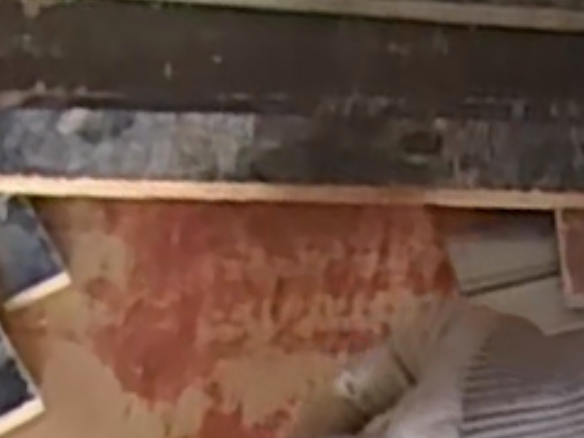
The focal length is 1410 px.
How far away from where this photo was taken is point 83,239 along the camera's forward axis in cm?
69.8

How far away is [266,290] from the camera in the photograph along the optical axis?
0.68 metres

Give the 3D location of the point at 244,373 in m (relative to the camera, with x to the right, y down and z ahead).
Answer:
(-0.022, 0.071, 0.653)

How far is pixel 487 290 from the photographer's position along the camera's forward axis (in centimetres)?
66.8

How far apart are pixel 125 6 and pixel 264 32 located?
7.8 centimetres

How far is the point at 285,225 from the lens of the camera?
0.69 metres

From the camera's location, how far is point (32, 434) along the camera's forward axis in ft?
2.06

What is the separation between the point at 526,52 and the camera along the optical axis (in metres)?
0.77

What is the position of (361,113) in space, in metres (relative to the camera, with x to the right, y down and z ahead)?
(0.035, -0.053, 0.709)

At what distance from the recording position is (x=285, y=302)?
2.217 ft

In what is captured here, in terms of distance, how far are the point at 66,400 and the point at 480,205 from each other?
21.2 centimetres

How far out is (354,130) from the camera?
687mm

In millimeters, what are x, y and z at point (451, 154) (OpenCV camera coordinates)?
(77, -31, 682)

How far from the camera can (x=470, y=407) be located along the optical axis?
1.542ft
